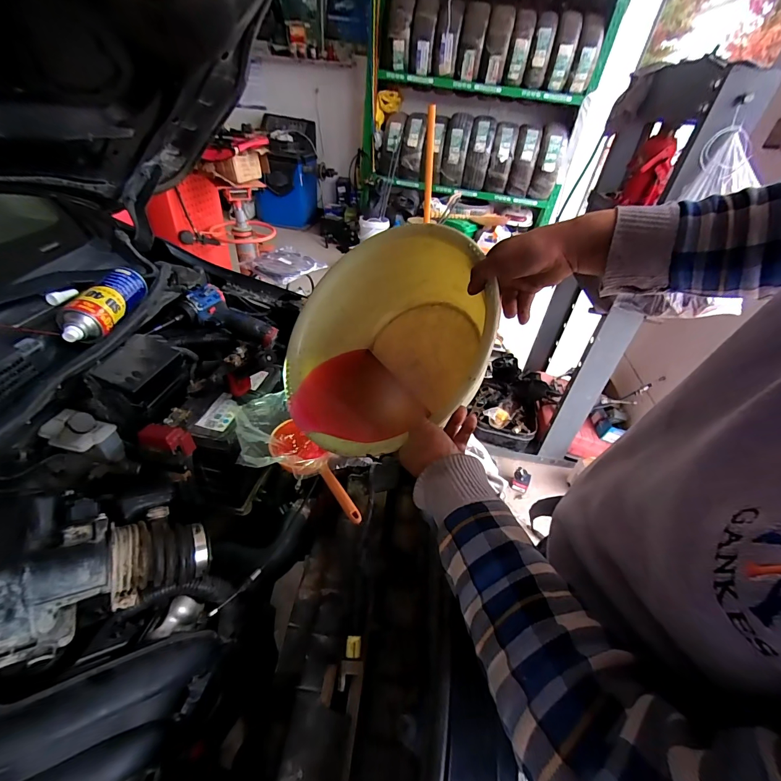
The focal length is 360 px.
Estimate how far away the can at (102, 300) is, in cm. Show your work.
Edges: (62, 339), (141, 275)
True span ≈ 17.3 cm
Span in the image = sqrt((141 - 62)^2 + (339 - 275)^2) = 102 px
Distance = focal length * true span / span in the image = 360 * 17.3 / 102 = 61.1 cm
